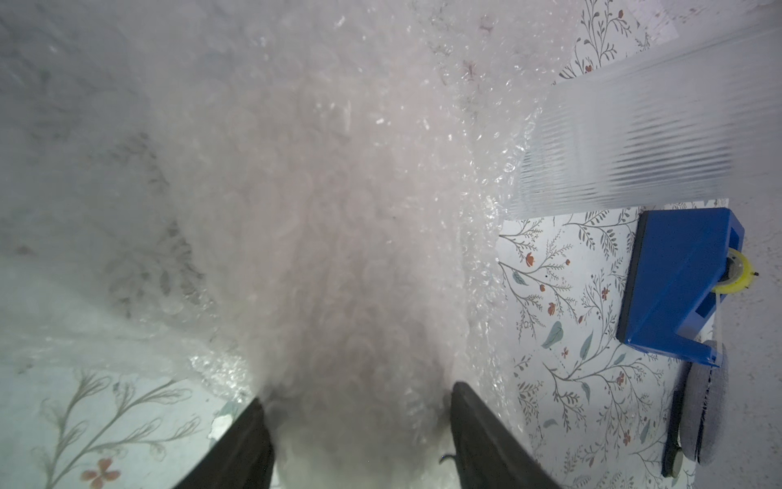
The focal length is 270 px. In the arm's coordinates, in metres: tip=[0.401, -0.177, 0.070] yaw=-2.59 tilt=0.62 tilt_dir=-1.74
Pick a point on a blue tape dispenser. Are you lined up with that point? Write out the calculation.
Blue tape dispenser: pixel (677, 275)
Going straight down, the gripper lands at: (325, 335)
Gap right in the image ~ 0.371 m
Gap up in the image ~ 0.011 m
Image right, in the arm's axes = (cos(yaw), sin(yaw)) = (cos(-2.59), sin(-2.59)) = (-0.852, -0.524)
Image up, in the arm's axes = (-sin(yaw), cos(yaw)) = (0.524, -0.852)
Move = gap right * image right + gap up * image up = 0.371 * (-0.852, -0.524) + 0.011 * (0.524, -0.852) = (-0.310, -0.204) m
Target = tip + move = (0.401, -0.177) + (-0.310, -0.204) = (0.091, -0.381) m
Distance to move = sqrt((-0.310)**2 + (-0.204)**2) = 0.371 m
Lined up (within 0.02 m)? 0.371 >= 0.02, so no
